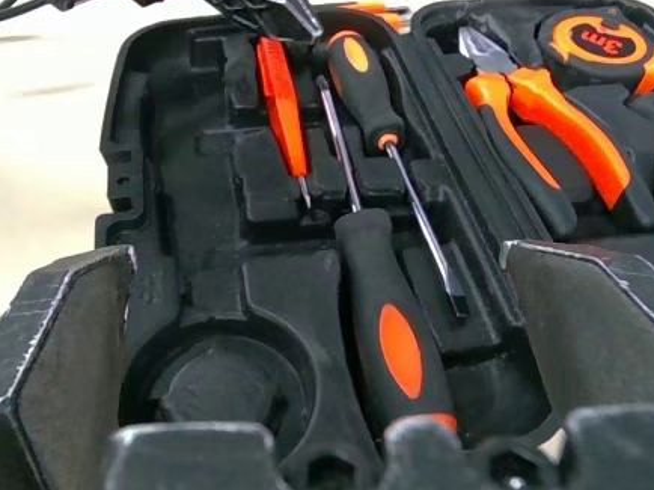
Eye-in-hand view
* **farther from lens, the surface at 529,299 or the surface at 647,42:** the surface at 647,42
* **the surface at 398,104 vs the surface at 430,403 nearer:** the surface at 430,403
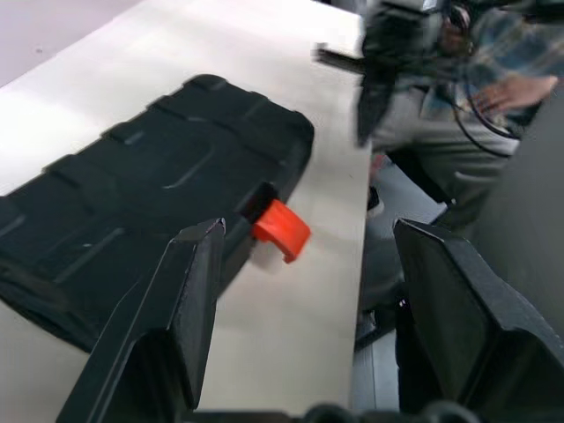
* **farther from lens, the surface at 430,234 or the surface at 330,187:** the surface at 330,187
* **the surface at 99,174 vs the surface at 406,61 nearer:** the surface at 99,174
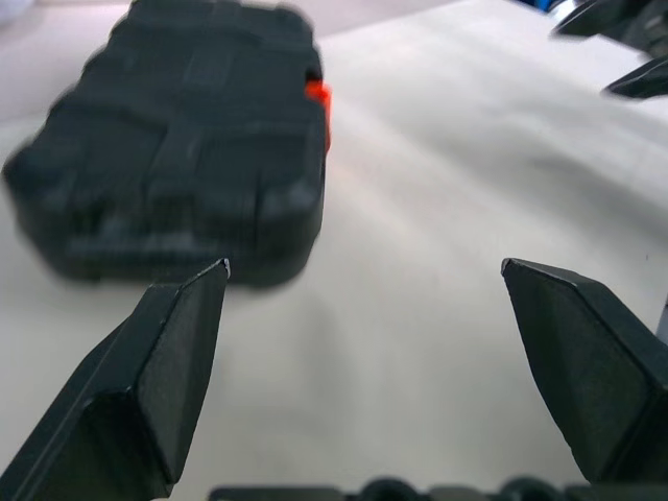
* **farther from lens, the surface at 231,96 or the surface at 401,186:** the surface at 401,186
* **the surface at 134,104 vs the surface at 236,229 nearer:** the surface at 236,229
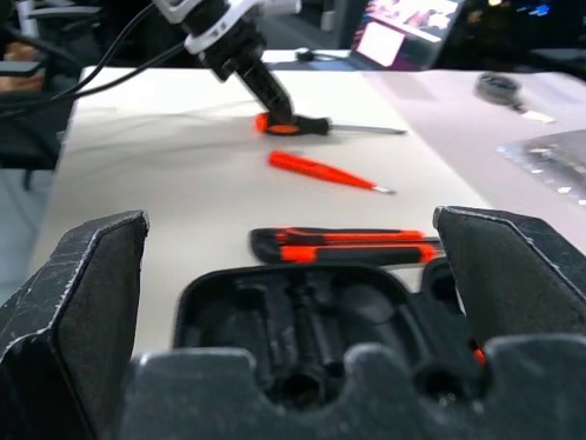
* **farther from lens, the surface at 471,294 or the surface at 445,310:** the surface at 445,310
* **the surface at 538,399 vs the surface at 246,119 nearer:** the surface at 538,399
